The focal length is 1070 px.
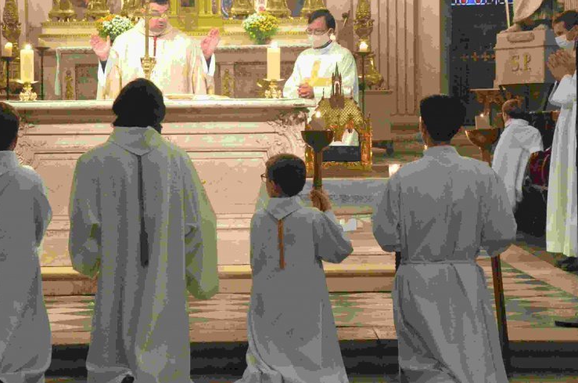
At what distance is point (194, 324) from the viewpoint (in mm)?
6092

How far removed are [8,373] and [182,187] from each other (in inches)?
44.2

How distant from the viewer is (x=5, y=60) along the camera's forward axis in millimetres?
13116

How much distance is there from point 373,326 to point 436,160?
59.6 inches

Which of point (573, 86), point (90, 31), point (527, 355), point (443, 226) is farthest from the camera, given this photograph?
point (90, 31)

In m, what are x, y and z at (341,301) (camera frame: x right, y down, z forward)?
(0.34, 0.71, 6.96)

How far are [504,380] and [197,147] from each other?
12.2 ft

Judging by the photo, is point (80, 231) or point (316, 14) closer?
point (80, 231)

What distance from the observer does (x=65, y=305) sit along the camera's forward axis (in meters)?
6.88

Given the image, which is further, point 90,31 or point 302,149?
point 90,31

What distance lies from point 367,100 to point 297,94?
4593 mm

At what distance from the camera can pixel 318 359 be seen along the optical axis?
15.9 feet

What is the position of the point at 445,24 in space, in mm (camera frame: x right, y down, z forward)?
(2604, -2776, 17805)

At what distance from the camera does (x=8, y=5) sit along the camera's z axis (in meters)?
13.5

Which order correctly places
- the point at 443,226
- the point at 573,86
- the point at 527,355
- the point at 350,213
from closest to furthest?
the point at 443,226 < the point at 527,355 < the point at 573,86 < the point at 350,213

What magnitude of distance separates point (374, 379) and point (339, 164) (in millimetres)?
4627

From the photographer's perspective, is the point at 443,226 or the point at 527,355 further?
the point at 527,355

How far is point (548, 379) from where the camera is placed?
533 cm

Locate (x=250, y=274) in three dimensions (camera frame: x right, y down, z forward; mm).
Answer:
(-262, 564, 7288)

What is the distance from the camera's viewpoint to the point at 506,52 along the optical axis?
13785mm

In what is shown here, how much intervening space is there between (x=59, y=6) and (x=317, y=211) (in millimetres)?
10130

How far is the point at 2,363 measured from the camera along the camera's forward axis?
4677 mm

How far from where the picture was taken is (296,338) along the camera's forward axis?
15.9 feet
